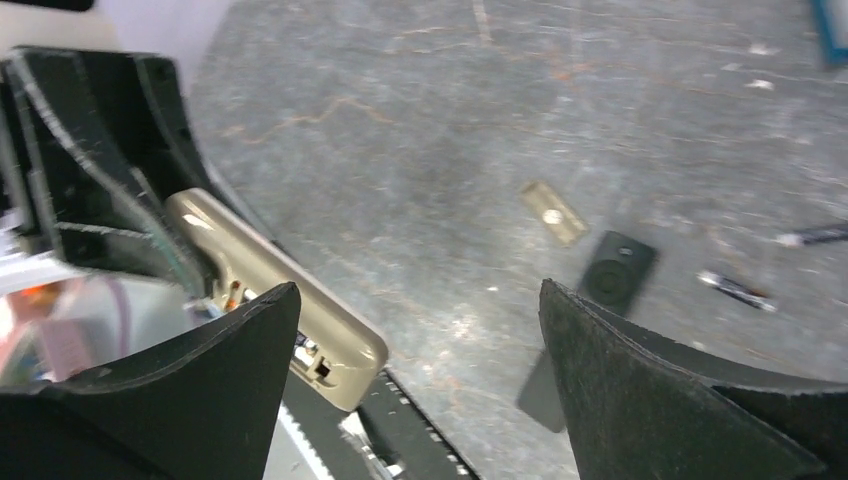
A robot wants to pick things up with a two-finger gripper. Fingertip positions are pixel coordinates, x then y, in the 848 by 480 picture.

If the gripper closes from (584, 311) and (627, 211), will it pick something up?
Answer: Yes

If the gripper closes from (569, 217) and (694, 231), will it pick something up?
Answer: No

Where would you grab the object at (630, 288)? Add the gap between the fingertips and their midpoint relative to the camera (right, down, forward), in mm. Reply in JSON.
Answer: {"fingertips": [[579, 250], [662, 289]], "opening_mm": 62, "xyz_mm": [143, 20, 312]}

